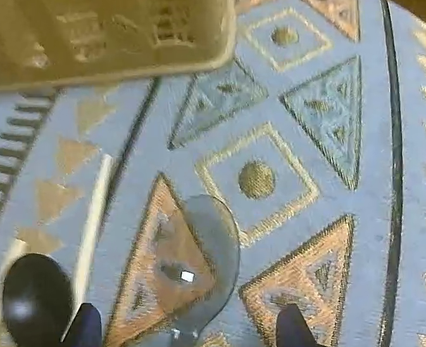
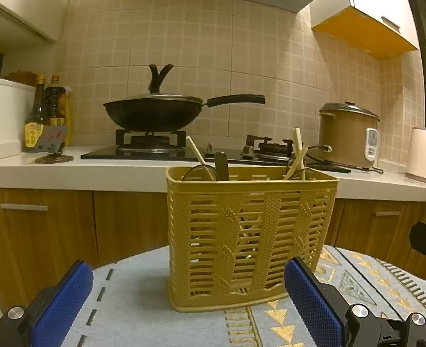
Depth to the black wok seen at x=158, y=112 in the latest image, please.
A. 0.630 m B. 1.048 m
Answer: A. 0.630 m
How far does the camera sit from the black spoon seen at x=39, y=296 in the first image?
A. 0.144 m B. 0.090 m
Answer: A. 0.144 m
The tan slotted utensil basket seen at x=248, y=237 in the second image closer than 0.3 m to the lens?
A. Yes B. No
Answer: A. Yes
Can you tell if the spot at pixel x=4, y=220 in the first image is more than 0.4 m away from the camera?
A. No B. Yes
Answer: A. No
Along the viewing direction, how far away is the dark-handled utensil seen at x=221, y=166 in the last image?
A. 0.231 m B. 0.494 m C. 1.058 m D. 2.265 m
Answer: A. 0.231 m
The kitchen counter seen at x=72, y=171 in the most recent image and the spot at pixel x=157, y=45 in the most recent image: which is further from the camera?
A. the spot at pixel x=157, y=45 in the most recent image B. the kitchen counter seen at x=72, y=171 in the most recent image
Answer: A. the spot at pixel x=157, y=45 in the most recent image
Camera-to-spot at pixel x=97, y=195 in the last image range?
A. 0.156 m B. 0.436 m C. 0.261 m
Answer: B. 0.436 m
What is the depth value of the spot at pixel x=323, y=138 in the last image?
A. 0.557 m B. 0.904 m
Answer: B. 0.904 m
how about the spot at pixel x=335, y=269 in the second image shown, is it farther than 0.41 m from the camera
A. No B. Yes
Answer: A. No
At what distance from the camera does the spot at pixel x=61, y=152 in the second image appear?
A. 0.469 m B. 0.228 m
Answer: A. 0.469 m
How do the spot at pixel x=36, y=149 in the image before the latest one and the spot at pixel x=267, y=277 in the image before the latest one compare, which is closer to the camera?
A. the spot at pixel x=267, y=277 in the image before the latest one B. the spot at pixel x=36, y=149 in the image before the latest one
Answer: A. the spot at pixel x=267, y=277 in the image before the latest one
